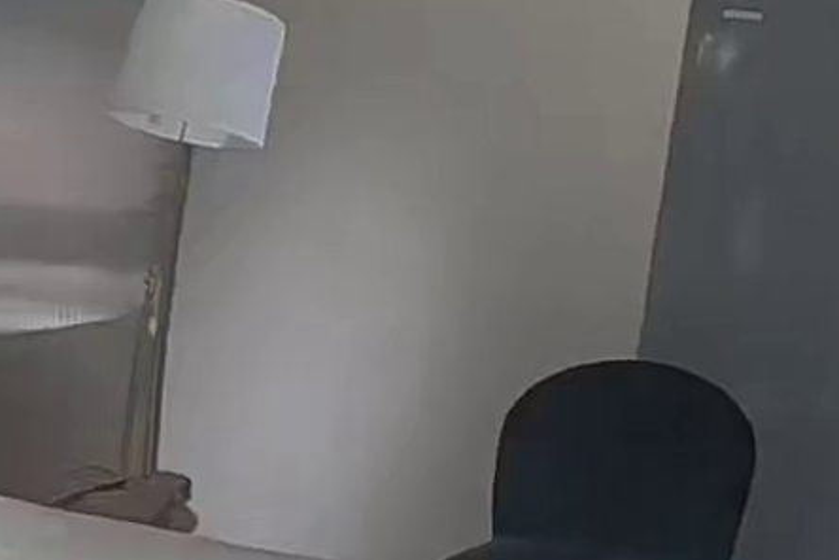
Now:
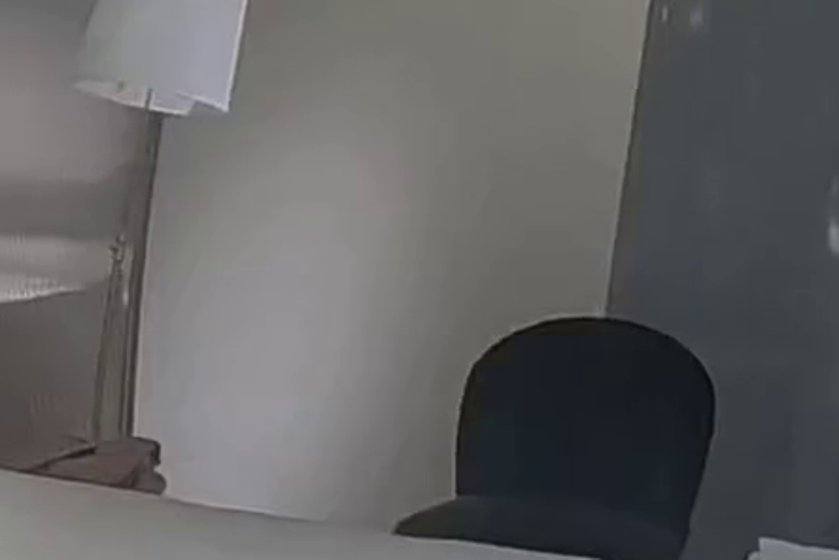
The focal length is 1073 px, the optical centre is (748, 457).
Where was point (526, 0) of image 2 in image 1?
[561, 40]
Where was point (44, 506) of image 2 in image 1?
[82, 544]
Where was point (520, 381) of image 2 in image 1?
[557, 423]
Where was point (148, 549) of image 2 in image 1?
out of view
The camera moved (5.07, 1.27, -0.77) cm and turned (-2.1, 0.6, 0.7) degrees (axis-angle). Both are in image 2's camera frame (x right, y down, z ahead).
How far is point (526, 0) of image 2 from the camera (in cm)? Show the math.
Same point in image 1: (561, 40)
Lens distortion: too large to triangulate
Depth ≈ 270.8 cm
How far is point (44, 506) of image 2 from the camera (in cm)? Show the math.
Same point in image 1: (82, 544)
Lens distortion: too large to triangulate
Depth ≈ 117.1 cm
